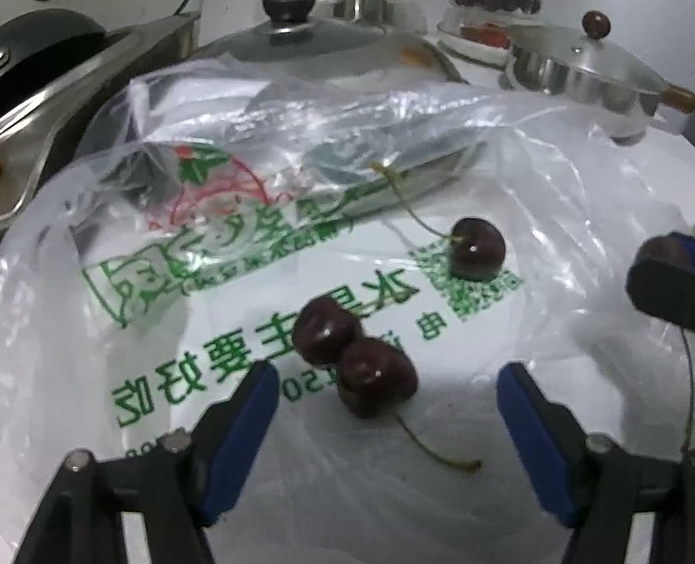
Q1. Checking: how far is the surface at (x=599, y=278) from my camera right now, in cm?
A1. Approximately 13.8cm.

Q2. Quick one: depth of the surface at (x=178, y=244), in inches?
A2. Approximately 6.8in.

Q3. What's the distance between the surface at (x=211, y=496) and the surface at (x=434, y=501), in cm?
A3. Approximately 8.2cm.

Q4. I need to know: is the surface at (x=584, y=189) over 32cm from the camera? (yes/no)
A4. No.

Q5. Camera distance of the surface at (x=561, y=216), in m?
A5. Approximately 0.148m.

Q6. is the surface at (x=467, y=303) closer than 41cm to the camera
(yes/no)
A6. Yes.

